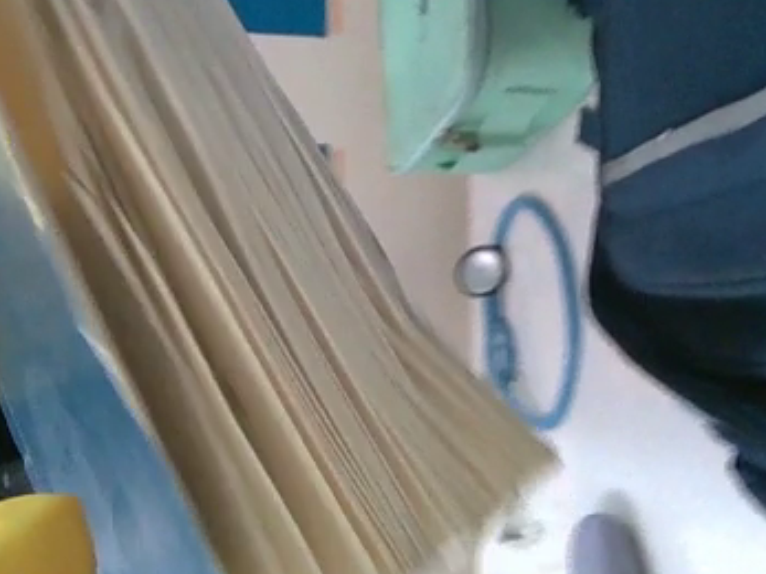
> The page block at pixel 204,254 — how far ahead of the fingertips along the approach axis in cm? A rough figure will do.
approx. 2 centimetres
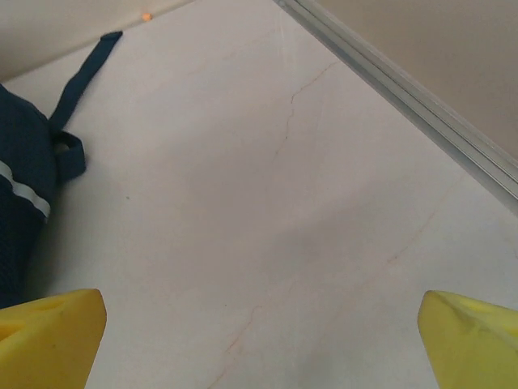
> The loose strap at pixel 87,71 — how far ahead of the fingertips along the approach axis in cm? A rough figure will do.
approx. 30 centimetres
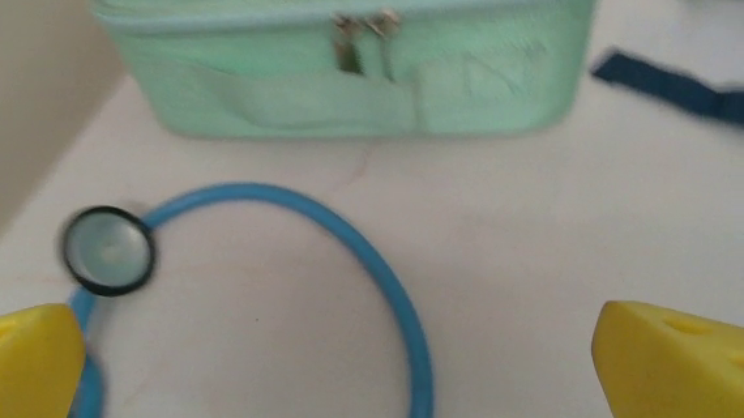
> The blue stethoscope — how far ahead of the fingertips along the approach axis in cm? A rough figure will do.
approx. 11 centimetres
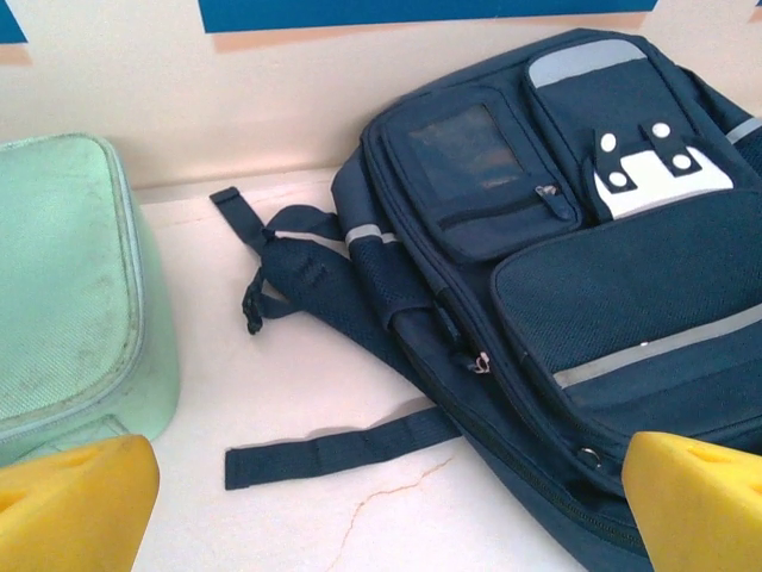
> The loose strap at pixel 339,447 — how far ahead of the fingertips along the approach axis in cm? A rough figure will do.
approx. 16 centimetres
